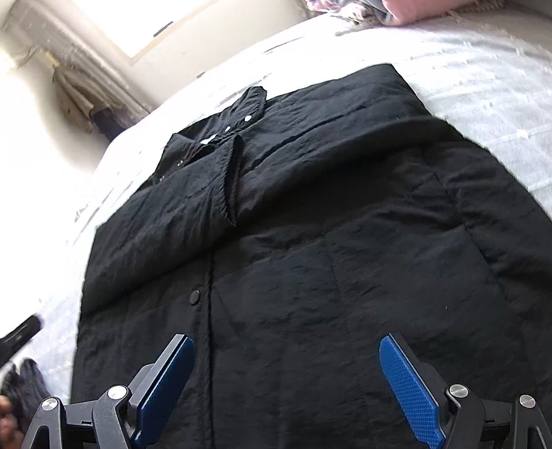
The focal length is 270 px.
* **dist the spot at pixel (357, 93) to the spot at pixel (178, 70) (m):** 2.343
* **distance between the spot at pixel (287, 187) and the spot at pixel (229, 312) (m):** 0.125
* **estimated depth of the spot at pixel (229, 312) (m):** 0.220
* **larger camera distance the spot at pixel (287, 187) or the spot at pixel (357, 93):** spot at pixel (357, 93)
* **depth reading for the spot at pixel (129, 447) (m):** 0.043
* **depth at the spot at pixel (481, 90) (m):** 0.266
* **the spot at pixel (129, 447) / the spot at pixel (481, 90) distance (m):** 0.471
